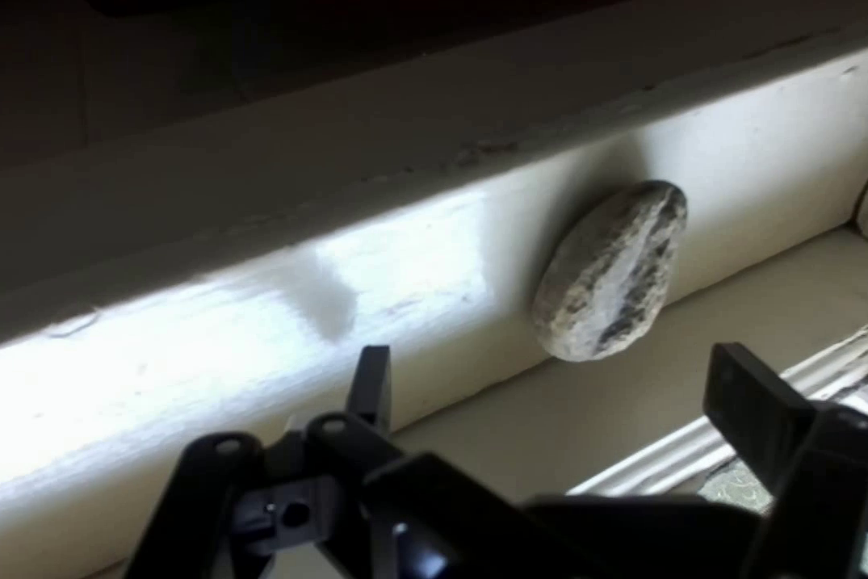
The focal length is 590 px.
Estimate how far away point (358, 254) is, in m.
0.147
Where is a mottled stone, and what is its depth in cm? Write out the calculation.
Location: (601, 293)
Edge pixels: (567, 359), (659, 181)
Size in the image = sqrt((659 - 567)^2 + (359 - 181)^2) = 200 px
Actual size: about 5.6 cm
Depth = focal length * actual size / size in the image = 590 * 5.6 / 200 = 16.5 cm
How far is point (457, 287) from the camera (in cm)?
17.0
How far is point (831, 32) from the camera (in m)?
0.200
